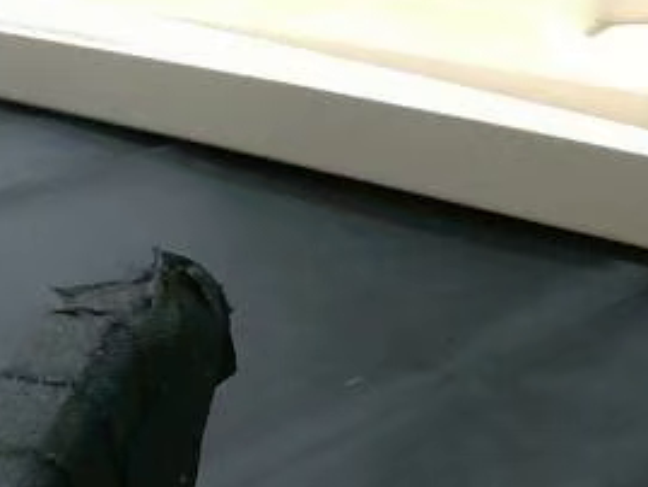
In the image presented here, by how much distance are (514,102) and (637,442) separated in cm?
14.1

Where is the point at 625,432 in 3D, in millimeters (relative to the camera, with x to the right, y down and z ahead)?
(78, 50, 249)

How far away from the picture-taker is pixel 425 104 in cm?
34.2

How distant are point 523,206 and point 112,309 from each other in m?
0.26

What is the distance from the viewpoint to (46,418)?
0.07 meters

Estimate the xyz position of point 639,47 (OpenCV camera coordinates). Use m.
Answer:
(0.152, -0.095, 0.453)

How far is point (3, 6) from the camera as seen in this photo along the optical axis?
1.598 feet

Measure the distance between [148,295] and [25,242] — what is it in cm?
28.6

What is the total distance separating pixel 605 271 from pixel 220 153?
172mm

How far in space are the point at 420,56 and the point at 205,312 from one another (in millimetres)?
305

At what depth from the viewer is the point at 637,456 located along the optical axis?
242mm

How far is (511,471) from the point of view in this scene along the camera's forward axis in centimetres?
24.1

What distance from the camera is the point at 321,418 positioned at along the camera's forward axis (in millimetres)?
266

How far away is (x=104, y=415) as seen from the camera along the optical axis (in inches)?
3.01

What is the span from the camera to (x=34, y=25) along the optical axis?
45.7 centimetres

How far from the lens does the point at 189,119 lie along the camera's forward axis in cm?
40.7

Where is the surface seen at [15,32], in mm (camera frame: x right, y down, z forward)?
(-135, -93, 447)
